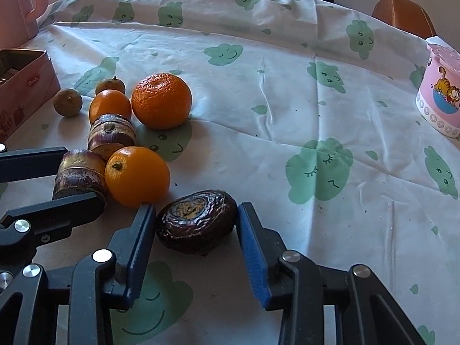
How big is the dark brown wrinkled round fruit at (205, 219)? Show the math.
Actual size ~ 4.0 cm
Edges: (161, 241), (236, 204)
Size in the image = sqrt((236 - 161)**2 + (241 - 204)**2) = 84 px
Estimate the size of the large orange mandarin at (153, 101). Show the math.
Actual size ~ 4.5 cm
Edges: (131, 101), (191, 101)
Size in the image = 191 - 131 = 60 px
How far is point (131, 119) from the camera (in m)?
0.195
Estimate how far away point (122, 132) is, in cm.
14.7
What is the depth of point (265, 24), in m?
0.293
